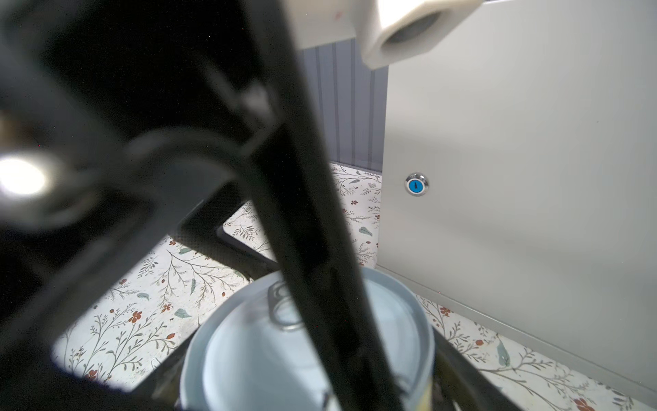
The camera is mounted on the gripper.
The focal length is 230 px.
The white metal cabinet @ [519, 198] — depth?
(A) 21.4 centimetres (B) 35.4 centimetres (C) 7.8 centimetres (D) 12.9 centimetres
A
